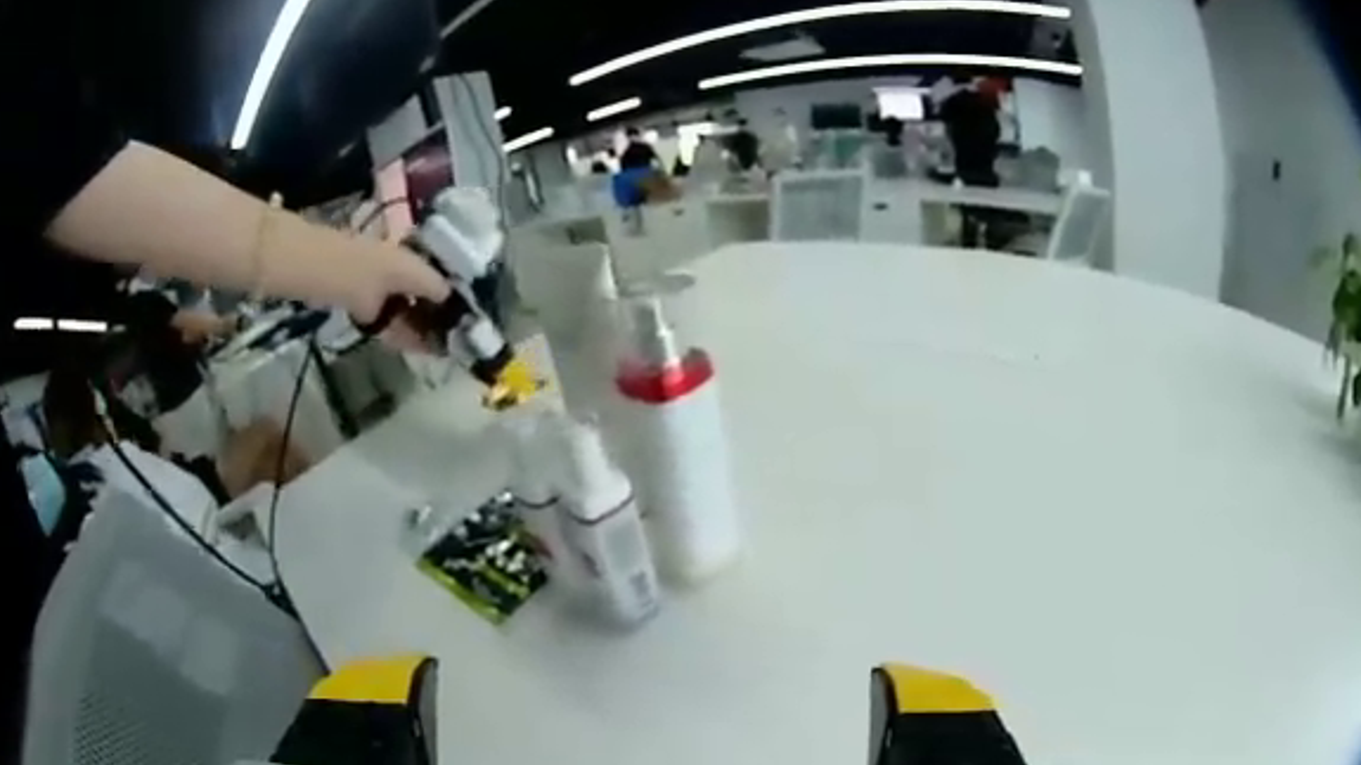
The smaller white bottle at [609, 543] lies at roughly 22.0 cm from the camera.
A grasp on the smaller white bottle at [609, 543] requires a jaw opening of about 3.3 cm.
